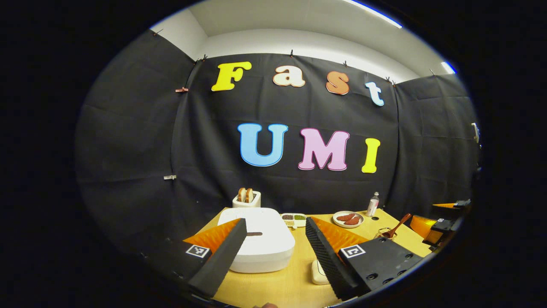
The white rice cooker at (x=260, y=244) has a depth from the camera of 29.2 cm.
In this image, the surface at (x=346, y=66) is behind the surface at (x=297, y=251) by roughly 38.8 cm.
In this image, the depth of the surface at (x=357, y=87) is roughly 80.4 cm.
Looking through the camera, the surface at (x=252, y=82) is about 87.3 cm away.
